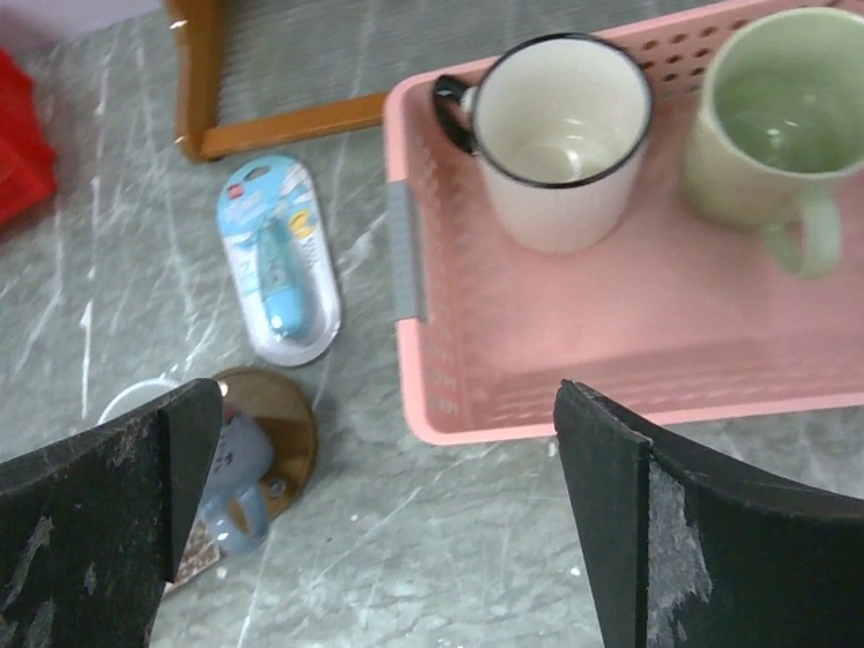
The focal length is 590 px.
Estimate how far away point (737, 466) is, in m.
0.09
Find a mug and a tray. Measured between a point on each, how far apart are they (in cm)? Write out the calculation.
Mug: pixel (559, 104), depth ≈ 33.6 cm
Tray: pixel (666, 317), depth ≈ 34.4 cm
Difference across the image ≈ 13.9 cm
Depth difference = 34.4 − 33.6 = 0.8 cm
Total distance = √(difference across the image² + depth difference²) = √(13.9² + 0.8²) = 13.9 cm
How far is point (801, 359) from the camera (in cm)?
32.0
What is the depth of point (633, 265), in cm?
35.5
